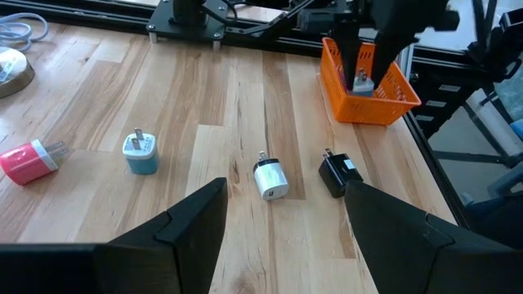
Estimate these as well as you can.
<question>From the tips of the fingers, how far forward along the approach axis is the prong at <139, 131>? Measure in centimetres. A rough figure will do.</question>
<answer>16 cm from the fingertips.</answer>
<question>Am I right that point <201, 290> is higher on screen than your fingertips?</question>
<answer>No.</answer>
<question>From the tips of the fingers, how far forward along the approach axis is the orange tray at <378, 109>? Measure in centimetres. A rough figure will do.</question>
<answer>27 cm from the fingertips.</answer>
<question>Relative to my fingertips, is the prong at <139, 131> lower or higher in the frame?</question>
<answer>The prong at <139, 131> is higher in the frame.</answer>
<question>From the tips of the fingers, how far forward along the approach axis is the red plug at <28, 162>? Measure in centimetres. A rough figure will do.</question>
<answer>13 cm from the fingertips.</answer>
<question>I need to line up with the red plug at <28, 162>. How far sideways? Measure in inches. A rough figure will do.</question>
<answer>9 in to the left, roughly.</answer>
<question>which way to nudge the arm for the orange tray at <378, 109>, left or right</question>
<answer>Right for the orange tray at <378, 109>.</answer>
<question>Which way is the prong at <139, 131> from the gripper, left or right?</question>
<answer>For the prong at <139, 131>, it's left.</answer>
